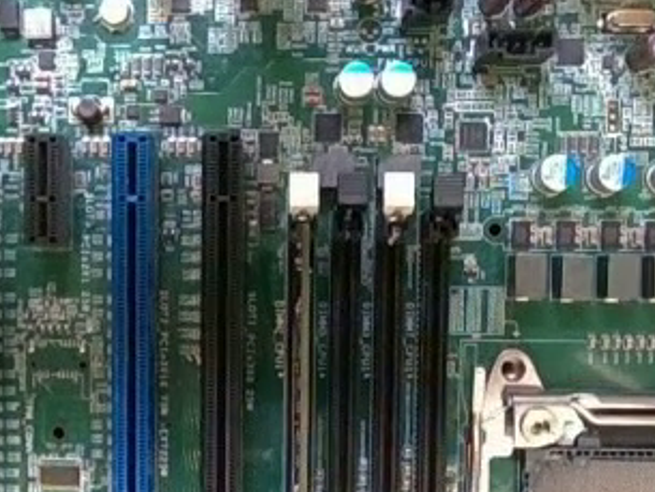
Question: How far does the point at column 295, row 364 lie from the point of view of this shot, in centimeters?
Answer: 19.5cm, roughly.

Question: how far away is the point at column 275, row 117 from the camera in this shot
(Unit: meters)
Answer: It's roughly 0.201m from the lens.

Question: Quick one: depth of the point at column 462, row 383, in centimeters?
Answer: Its depth is about 19.9cm.

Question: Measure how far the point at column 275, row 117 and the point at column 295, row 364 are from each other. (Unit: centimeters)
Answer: It's about 5.7cm.

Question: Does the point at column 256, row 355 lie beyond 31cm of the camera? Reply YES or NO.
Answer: NO

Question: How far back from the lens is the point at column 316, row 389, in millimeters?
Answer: 196mm from the camera.

